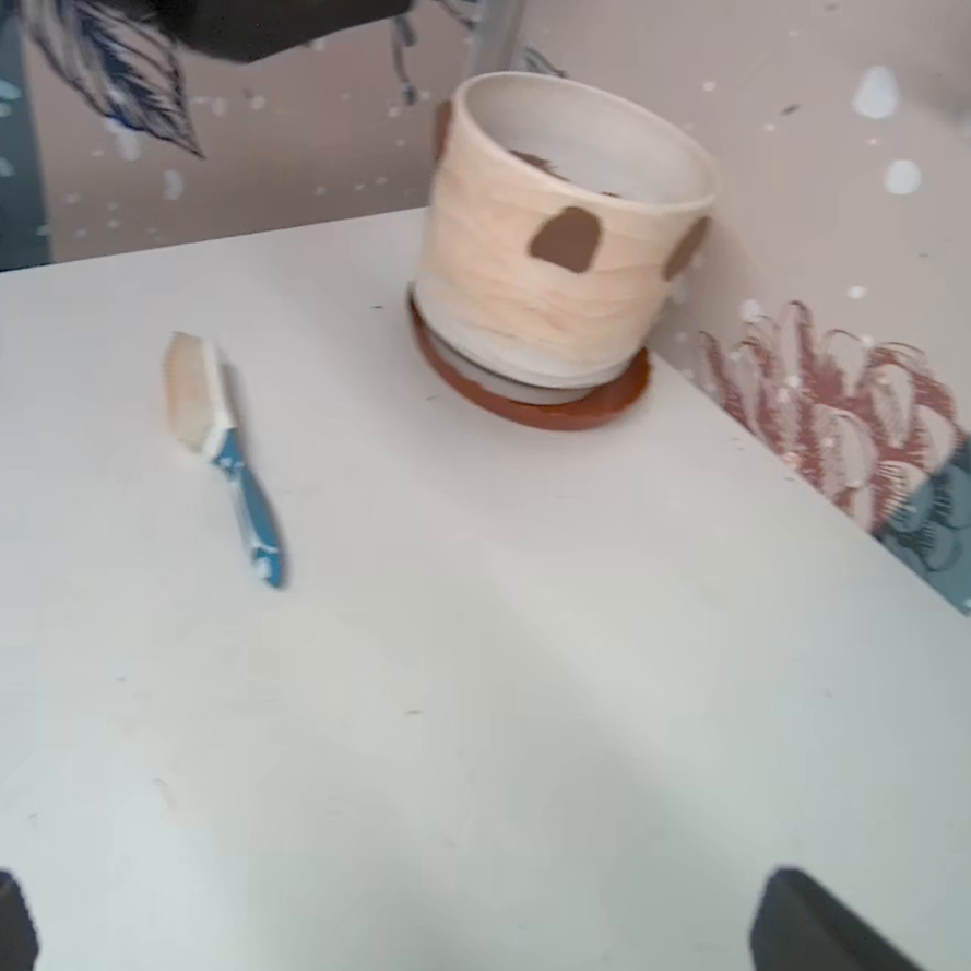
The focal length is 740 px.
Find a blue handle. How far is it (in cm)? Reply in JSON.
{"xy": [251, 504], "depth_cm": 44.4}
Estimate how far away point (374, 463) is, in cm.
51.7
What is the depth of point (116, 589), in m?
0.407
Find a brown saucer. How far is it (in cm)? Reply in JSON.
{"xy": [601, 407], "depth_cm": 58.9}
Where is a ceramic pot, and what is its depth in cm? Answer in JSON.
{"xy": [543, 185], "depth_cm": 46.4}
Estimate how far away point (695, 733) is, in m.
0.431
